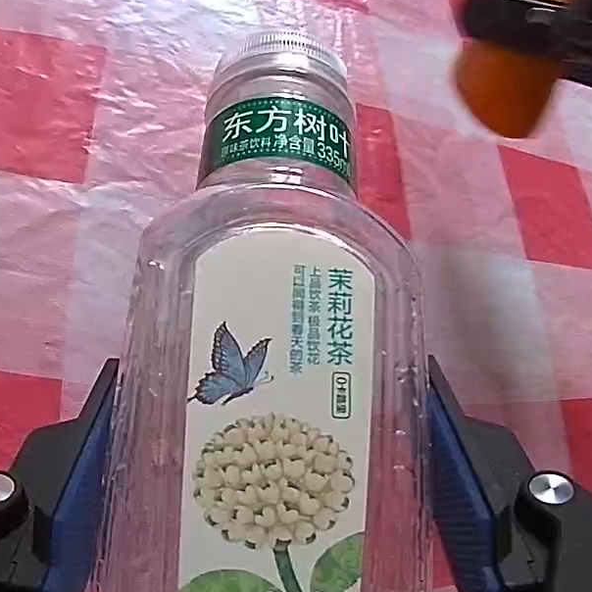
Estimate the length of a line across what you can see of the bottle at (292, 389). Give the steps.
Physical span ≈ 5.1 cm
Edge pixels: (118, 384), (423, 393)
Apparent span = √((423 − 118)² + (393 − 384)²) = 305 px
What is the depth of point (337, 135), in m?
0.131
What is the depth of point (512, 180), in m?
0.231
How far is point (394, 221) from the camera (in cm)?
19.6
